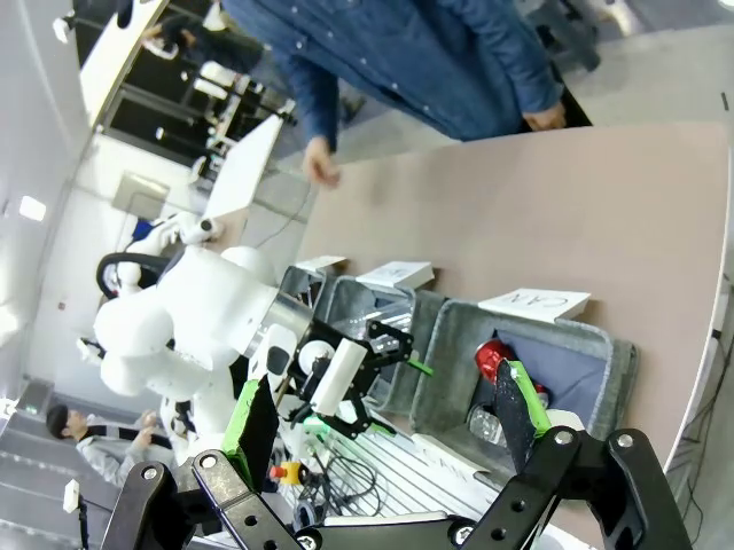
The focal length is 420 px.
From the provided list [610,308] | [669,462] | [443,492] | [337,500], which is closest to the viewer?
[669,462]

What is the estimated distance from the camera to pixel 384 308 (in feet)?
2.943

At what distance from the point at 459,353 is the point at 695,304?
1.214 ft

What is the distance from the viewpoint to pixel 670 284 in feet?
1.410

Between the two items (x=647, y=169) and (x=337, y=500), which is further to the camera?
(x=337, y=500)

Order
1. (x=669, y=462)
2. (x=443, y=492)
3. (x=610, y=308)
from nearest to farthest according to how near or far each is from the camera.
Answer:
(x=669, y=462)
(x=610, y=308)
(x=443, y=492)

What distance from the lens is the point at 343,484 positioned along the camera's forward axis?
102.1cm

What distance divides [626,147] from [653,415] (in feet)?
1.339

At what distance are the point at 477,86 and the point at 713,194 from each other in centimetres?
47.5

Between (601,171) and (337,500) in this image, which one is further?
(337,500)

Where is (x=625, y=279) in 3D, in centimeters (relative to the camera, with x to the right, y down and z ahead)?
(36.7, -1.1, 49.6)

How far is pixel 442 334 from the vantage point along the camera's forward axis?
0.654m

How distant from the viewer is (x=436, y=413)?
638 mm

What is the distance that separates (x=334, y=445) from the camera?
1.093 metres

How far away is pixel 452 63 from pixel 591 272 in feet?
1.435

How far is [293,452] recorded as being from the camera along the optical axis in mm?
1188

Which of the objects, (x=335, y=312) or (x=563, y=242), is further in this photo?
(x=335, y=312)

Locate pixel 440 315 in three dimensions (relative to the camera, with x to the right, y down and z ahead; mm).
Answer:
(129, 45, 652)

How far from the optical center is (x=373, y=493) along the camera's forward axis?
93.3cm

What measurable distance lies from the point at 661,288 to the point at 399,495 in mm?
698

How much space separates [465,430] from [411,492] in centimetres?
29.6

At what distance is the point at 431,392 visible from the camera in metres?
0.634

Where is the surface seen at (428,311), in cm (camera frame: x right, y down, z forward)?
(11.6, 4.0, 69.6)
